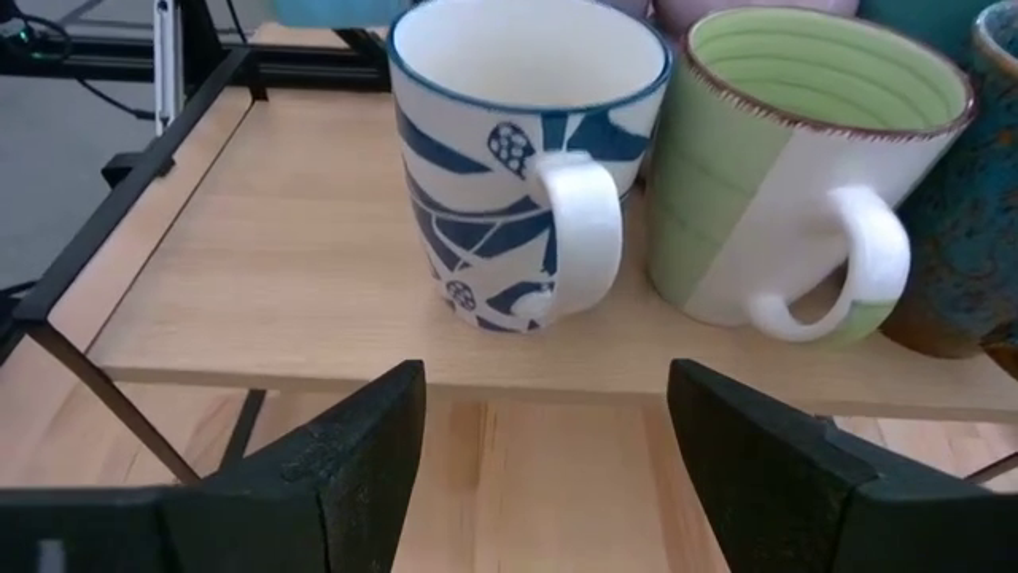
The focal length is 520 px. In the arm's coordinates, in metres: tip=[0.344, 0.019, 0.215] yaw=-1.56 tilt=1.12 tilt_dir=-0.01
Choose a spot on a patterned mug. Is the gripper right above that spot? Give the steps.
Patterned mug: pixel (509, 175)
Going straight down, the gripper lands at: (525, 521)
Gap right in the picture ~ -0.010 m
Gap up in the picture ~ 0.060 m
Picture right, in the arm's axes = (cos(yaw), sin(yaw)) = (cos(-1.56), sin(-1.56)) = (0.011, -1.000)
Picture up, in the arm's axes = (-sin(yaw), cos(yaw)) = (1.000, 0.011)
Move = gap right * picture right + gap up * picture up = -0.010 * (0.011, -1.000) + 0.060 * (1.000, 0.011) = (0.060, 0.011) m
Goal = tip + move = (0.344, 0.019) + (0.060, 0.011) = (0.404, 0.030) m
Length of the move = sqrt(0.060**2 + 0.011**2) = 0.061 m
Lined up (within 0.02 m)? 0.061 >= 0.02, so no
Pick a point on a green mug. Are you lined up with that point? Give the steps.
Green mug: pixel (812, 175)
Going straight down, the gripper lands at: (525, 521)
Gap right in the picture ~ 0.077 m
Gap up in the picture ~ 0.065 m
Picture right, in the arm's axes = (cos(yaw), sin(yaw)) = (cos(-1.56), sin(-1.56)) = (0.011, -1.000)
Picture up, in the arm's axes = (-sin(yaw), cos(yaw)) = (1.000, 0.011)
Move = gap right * picture right + gap up * picture up = 0.077 * (0.011, -1.000) + 0.065 * (1.000, 0.011) = (0.066, -0.076) m
Goal = tip + move = (0.344, 0.019) + (0.066, -0.076) = (0.410, -0.057) m
Length of the move = sqrt(0.066**2 + (-0.076)**2) = 0.101 m
Lined up (within 0.02 m)? 0.101 >= 0.02, so no
